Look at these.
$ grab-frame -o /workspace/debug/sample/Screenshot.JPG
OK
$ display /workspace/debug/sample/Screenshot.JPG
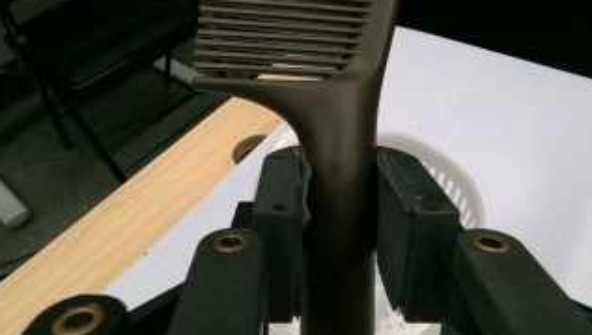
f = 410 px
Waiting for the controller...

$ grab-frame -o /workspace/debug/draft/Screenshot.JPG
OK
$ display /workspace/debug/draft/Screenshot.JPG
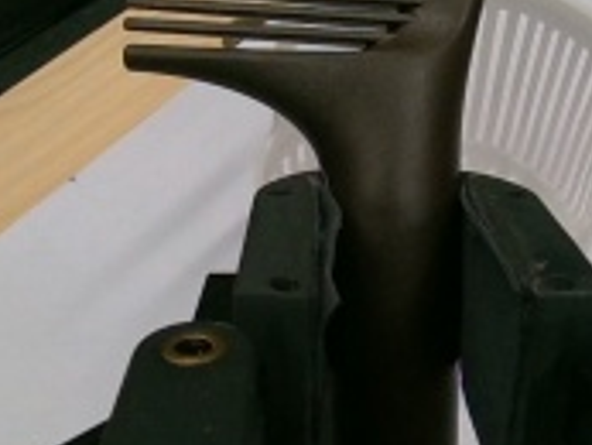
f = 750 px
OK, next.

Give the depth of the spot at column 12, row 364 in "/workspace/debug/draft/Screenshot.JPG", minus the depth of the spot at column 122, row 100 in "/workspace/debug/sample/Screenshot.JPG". -123.0 centimetres.
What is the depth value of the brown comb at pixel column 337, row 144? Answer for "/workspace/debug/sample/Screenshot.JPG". 9.9 centimetres.
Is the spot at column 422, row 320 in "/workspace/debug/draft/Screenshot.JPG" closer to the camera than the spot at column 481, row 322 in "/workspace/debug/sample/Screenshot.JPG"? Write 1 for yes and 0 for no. 0
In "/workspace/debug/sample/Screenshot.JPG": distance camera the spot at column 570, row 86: 40.6 centimetres.
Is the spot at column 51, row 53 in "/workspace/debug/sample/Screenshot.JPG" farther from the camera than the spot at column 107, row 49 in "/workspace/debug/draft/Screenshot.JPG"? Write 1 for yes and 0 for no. 1
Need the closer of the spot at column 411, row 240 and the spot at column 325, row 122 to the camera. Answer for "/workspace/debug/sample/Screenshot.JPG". The spot at column 411, row 240.
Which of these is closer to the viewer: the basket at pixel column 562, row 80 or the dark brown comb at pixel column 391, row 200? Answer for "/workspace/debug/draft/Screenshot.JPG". The dark brown comb.
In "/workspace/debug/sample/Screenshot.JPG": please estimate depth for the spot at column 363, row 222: 10.0 centimetres.
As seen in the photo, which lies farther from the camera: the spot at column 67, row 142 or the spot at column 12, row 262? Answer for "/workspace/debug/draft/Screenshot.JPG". The spot at column 67, row 142.
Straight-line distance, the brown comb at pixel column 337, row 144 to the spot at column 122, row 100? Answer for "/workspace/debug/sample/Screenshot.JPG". 159.1 centimetres.
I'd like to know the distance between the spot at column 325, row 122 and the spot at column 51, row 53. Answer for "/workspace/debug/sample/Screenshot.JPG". 109.0 centimetres.
